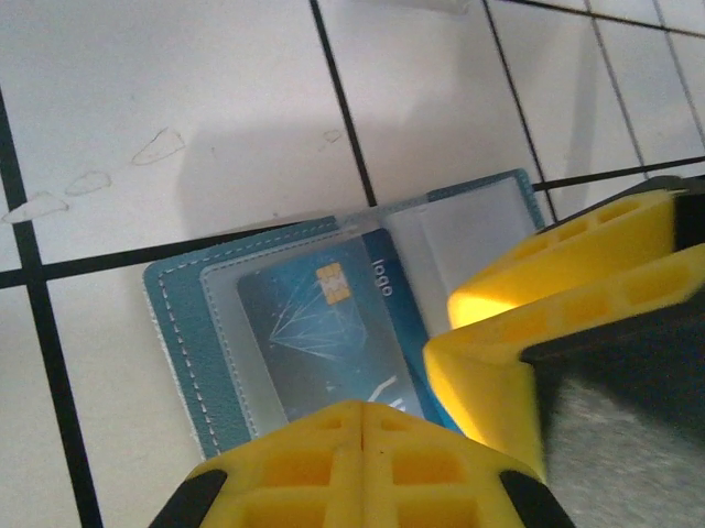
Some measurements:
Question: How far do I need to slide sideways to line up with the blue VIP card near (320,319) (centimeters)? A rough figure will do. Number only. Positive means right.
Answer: -1

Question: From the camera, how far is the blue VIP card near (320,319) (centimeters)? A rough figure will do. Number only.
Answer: 12

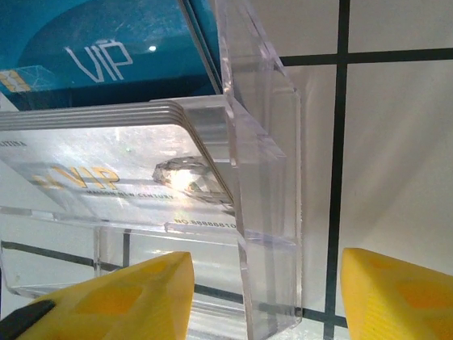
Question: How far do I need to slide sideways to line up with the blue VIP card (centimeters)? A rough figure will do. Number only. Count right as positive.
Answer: -4

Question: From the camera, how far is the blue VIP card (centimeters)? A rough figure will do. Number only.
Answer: 8

